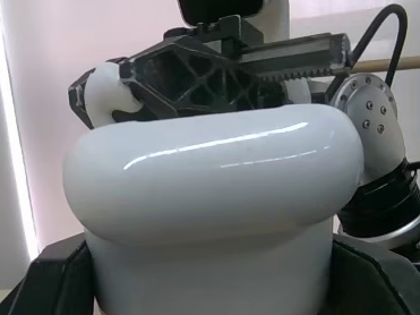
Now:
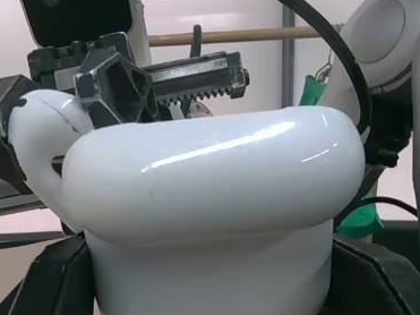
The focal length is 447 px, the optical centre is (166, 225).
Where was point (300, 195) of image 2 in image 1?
moved
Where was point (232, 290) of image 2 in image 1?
moved
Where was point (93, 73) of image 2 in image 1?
moved
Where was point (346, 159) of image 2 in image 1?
on the gripper
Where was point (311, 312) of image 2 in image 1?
on the gripper
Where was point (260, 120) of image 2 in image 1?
on the gripper
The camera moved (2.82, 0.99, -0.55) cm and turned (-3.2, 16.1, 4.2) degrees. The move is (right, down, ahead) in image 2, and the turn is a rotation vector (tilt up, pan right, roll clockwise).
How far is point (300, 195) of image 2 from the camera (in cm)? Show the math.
Match in image 1: it moved, so can't triangulate
Depth by eye ≈ 7.2 cm
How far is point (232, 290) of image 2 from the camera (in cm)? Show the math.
Match in image 1: it moved, so can't triangulate
Depth by eye ≈ 8.9 cm
